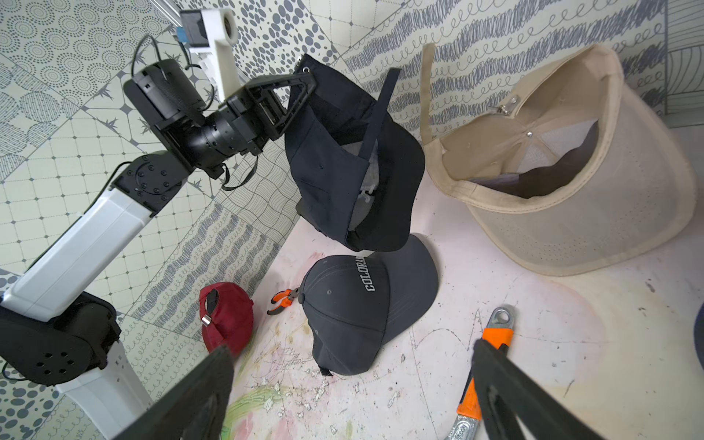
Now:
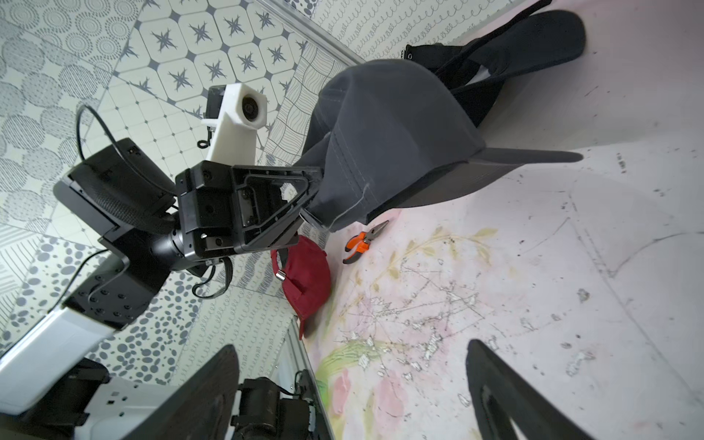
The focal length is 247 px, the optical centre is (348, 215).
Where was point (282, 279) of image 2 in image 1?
[206, 323]
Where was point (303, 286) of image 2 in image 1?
[225, 332]
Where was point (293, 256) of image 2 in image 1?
[223, 302]
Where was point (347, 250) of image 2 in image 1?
[272, 302]
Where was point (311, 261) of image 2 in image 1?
[238, 309]
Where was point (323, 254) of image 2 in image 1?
[250, 303]
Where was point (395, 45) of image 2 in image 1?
hidden
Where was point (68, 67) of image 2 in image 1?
[34, 92]
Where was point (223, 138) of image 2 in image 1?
moved
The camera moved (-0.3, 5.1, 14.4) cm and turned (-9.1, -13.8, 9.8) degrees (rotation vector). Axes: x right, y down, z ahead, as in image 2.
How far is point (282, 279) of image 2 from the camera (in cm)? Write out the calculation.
Same point in image 1: (206, 323)
Lens distortion: small, but non-square pixels can throw off triangulation
Depth by eye ≈ 52.4 cm
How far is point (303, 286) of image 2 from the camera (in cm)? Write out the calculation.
Same point in image 1: (225, 332)
Lens distortion: small, but non-square pixels can throw off triangulation
Depth by eye ≈ 52.1 cm
